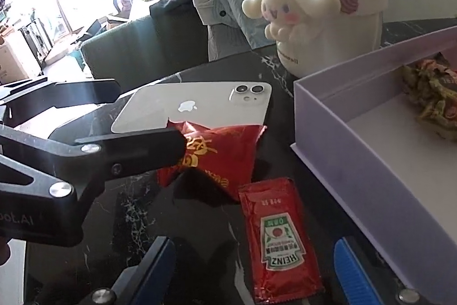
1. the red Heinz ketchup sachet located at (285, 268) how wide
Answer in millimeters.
Around 34 millimeters across.
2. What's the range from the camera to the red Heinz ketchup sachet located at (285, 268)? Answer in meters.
Its depth is about 0.143 meters.
